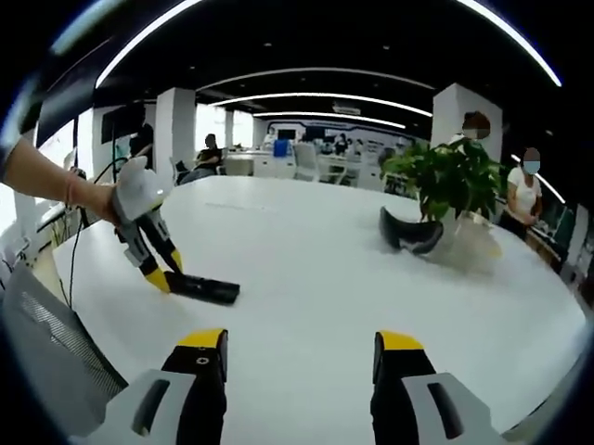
In camera coordinates, the surface at 262,378 has a depth of 16.5 cm.
Judging by eye, the surface at 375,326 is 23.4 cm from the camera.
The surface at 348,377 has a depth from the camera of 16.8 cm.
Between the surface at 388,290 and the surface at 369,377, the nearer to the camera turns out to be the surface at 369,377.
Between the surface at 199,95 and the surface at 156,202, the nearer to the camera turns out to be the surface at 156,202.
